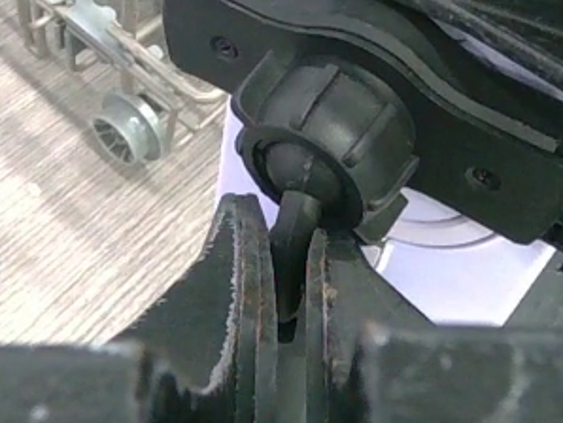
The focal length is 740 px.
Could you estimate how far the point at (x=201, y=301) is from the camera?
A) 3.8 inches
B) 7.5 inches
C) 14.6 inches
A) 3.8 inches
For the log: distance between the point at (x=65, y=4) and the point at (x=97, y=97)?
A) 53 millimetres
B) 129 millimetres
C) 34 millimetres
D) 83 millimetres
D) 83 millimetres
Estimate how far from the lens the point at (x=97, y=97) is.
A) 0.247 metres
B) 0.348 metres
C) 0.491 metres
B) 0.348 metres
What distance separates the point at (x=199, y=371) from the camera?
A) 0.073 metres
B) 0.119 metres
A) 0.073 metres
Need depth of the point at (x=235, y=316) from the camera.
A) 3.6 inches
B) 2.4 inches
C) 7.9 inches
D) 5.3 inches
A) 3.6 inches
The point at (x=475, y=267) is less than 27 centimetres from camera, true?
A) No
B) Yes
B) Yes
